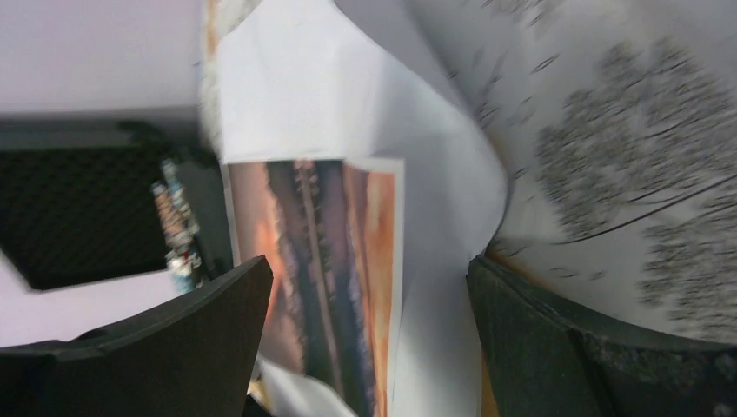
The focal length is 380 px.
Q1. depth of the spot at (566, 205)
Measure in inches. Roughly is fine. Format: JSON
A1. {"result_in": 5}

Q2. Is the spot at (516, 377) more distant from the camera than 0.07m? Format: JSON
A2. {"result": true}

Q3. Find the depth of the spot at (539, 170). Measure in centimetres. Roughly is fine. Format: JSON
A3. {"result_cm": 13}

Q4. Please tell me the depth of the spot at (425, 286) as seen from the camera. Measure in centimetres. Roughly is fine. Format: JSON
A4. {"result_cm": 18}

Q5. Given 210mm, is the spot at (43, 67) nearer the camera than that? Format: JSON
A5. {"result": false}

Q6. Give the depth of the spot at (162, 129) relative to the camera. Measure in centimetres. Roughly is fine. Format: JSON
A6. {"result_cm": 50}

